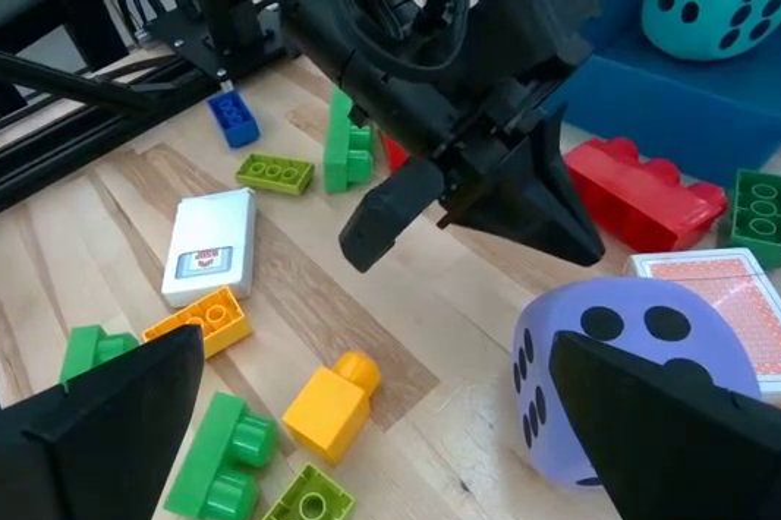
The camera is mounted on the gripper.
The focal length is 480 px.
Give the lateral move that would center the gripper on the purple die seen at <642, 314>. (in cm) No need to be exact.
Right by 12 cm.
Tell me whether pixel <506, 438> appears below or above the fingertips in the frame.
Below.
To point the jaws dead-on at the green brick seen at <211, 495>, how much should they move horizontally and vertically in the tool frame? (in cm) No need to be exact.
Left by 7 cm, down by 14 cm.
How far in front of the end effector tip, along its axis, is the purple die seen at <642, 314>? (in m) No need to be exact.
About 0.09 m.
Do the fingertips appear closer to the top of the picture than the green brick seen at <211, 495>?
Yes.
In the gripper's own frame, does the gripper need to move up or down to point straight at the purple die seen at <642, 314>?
Down.
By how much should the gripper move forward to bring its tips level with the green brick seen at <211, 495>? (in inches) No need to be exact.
About 3 in.
